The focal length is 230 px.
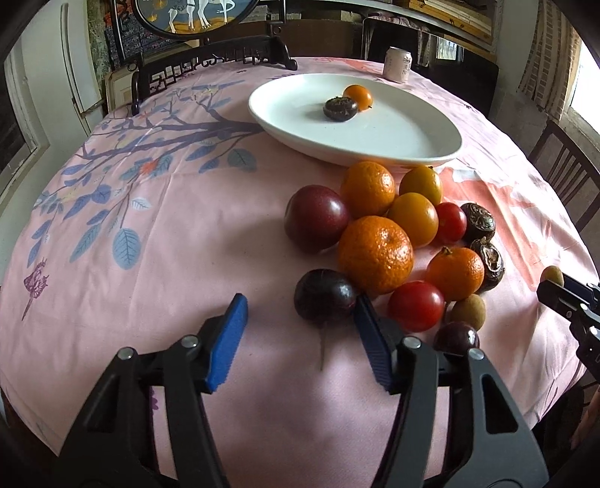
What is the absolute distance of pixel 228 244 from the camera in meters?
0.149

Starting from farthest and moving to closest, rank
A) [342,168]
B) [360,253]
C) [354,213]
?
[342,168], [354,213], [360,253]

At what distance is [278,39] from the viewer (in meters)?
0.410

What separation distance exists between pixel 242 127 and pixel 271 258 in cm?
18.2

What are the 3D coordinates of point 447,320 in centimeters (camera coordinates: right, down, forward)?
(9.2, 5.1, 11.6)

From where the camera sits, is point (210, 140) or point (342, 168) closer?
point (342, 168)

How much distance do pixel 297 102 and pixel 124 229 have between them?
255 mm

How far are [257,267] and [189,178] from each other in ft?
0.381

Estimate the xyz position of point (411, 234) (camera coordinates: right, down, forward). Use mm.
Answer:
(71, -3, 134)

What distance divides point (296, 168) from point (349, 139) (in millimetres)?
74

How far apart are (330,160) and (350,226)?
0.260 ft

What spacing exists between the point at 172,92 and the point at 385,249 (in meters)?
0.525

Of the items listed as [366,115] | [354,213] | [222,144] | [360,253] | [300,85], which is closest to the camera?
[360,253]

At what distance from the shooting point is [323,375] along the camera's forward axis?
10.1cm

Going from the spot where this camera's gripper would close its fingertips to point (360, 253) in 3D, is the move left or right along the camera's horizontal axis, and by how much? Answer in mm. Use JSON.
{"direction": "right", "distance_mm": 31}

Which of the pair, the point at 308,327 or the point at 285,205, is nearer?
the point at 308,327

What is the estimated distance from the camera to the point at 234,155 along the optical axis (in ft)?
0.688

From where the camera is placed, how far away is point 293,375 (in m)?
0.101

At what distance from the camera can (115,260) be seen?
13.6cm

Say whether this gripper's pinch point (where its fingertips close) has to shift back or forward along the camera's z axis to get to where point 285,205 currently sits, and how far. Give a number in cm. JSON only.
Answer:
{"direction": "forward", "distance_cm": 4.0}

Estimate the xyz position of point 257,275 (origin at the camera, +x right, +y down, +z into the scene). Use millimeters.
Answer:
(-26, 23, 136)

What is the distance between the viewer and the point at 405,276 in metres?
0.113

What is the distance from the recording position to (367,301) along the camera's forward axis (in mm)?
104

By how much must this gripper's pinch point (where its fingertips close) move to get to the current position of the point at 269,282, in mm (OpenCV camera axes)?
(-18, -9, 3)

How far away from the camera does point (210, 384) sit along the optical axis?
0.190ft

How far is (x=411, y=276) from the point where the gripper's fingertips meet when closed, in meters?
0.074
